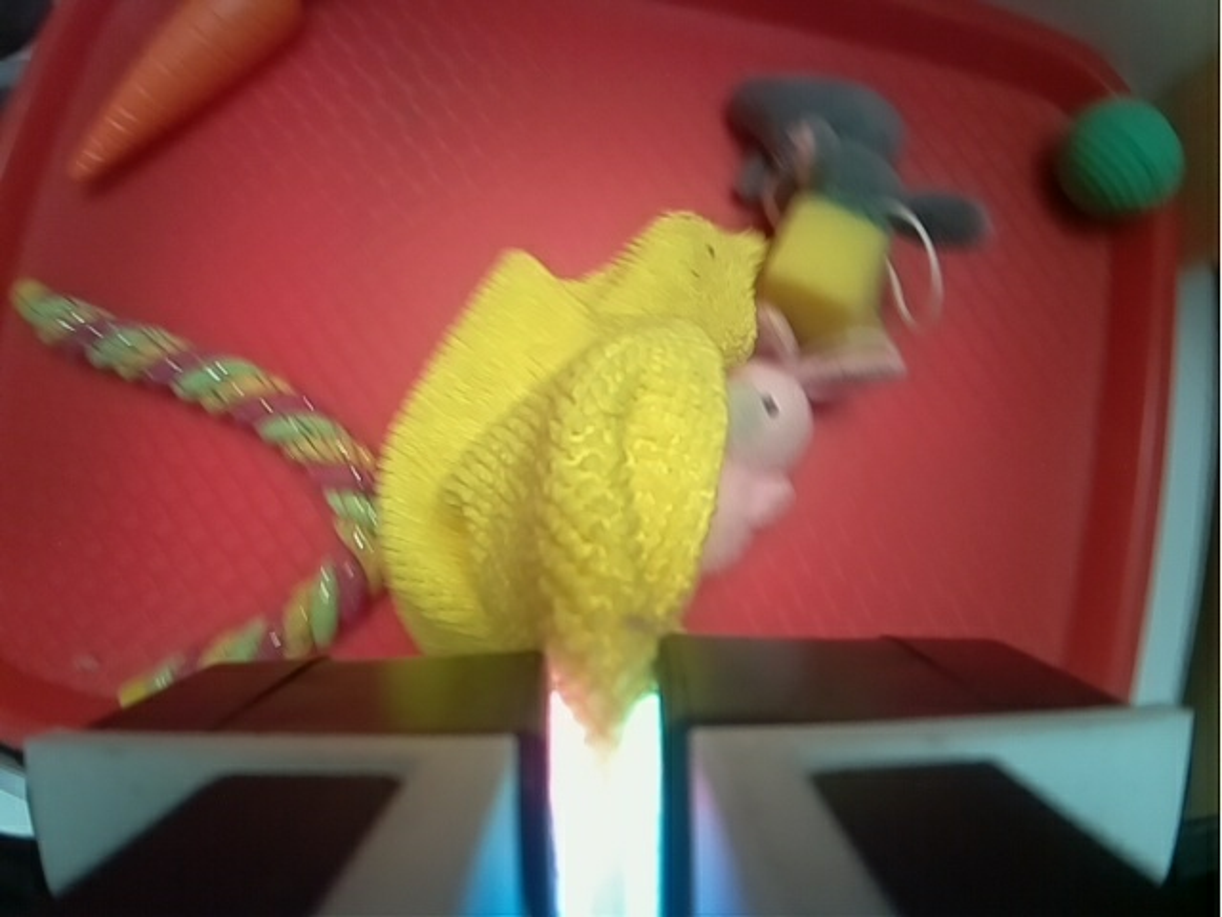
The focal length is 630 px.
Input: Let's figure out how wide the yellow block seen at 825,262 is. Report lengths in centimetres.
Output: 3.4cm
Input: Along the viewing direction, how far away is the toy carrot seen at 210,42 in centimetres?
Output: 18.4cm
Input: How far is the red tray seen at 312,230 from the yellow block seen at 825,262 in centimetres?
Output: 15.7cm
